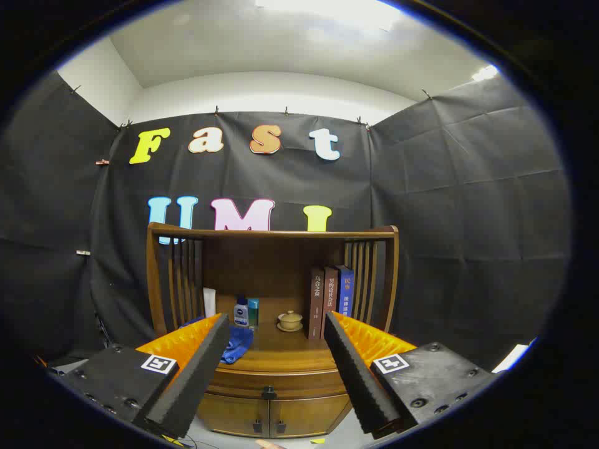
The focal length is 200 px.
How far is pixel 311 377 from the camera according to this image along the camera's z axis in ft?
1.072

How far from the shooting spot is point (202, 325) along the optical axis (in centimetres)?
10.7

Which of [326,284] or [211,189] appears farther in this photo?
[211,189]

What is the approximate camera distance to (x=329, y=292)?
539mm

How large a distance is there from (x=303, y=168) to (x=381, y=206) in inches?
20.48

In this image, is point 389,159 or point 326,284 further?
point 389,159

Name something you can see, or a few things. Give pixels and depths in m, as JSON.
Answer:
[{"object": "wooden drawer", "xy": [277, 379], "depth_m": 0.320}]

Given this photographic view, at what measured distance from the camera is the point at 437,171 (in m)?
0.832

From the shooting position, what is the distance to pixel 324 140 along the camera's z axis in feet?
4.013

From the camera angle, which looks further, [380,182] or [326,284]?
[380,182]

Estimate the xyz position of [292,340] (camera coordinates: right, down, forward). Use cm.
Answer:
(-1.0, 39.9, 52.3)

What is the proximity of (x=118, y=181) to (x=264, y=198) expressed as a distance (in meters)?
1.006

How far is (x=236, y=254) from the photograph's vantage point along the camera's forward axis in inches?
27.10

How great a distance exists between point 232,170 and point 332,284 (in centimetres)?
88.0

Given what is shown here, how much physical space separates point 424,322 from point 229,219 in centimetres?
115.1

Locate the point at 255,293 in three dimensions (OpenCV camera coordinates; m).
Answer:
(-0.152, 0.280, 0.674)

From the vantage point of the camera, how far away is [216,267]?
0.674 metres

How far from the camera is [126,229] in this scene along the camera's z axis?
879 millimetres
